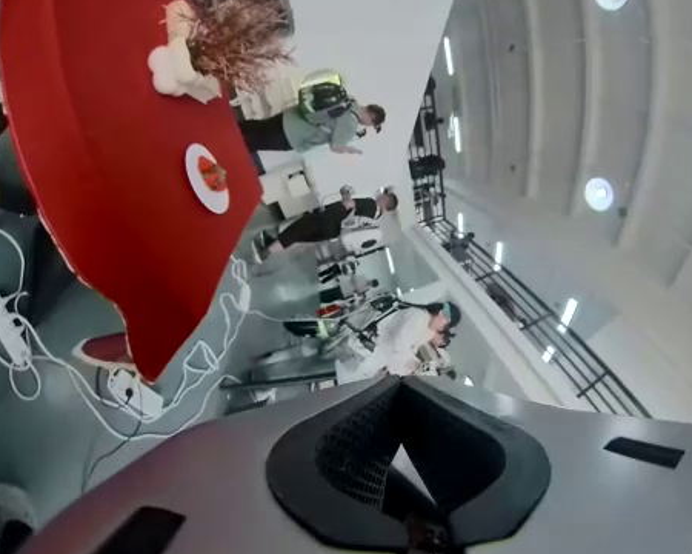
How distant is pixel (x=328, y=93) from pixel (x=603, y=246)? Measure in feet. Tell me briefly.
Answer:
Measured in 3D, the distance from pixel (x=603, y=246) to pixel (x=328, y=93) is 19.5 ft.
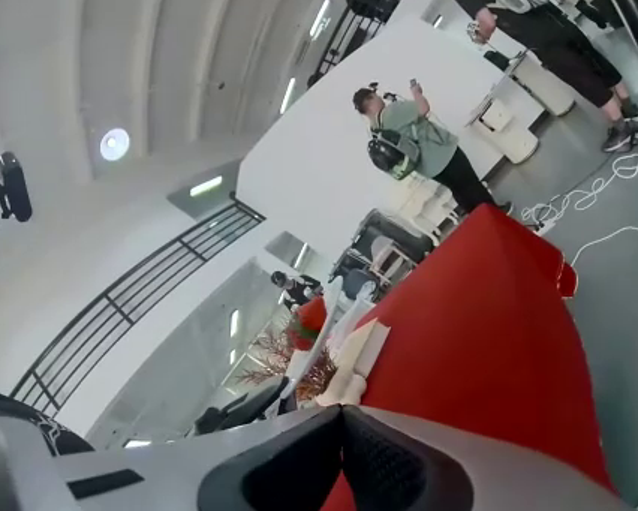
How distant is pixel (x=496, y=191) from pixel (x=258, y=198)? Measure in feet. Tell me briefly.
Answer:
Measured in 3D, the distance from pixel (x=258, y=198) to pixel (x=496, y=191) is 13.3 ft.
